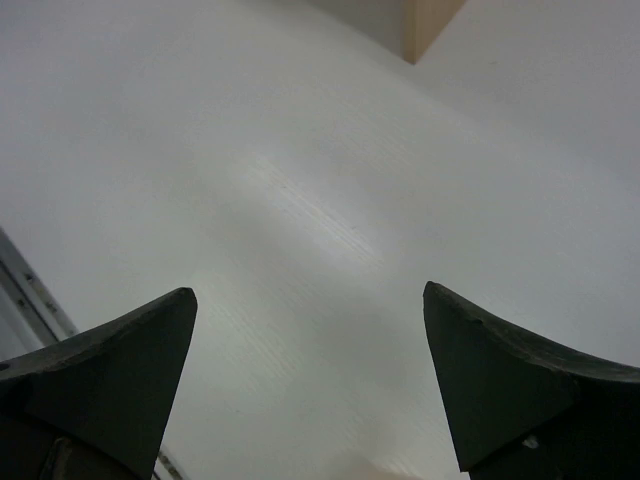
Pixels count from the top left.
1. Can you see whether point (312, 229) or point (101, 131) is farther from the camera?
point (101, 131)
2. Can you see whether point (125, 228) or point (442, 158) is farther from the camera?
point (125, 228)
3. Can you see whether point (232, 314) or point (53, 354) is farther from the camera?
point (232, 314)
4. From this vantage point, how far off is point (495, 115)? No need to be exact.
38 cm
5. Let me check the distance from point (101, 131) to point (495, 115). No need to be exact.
45 cm
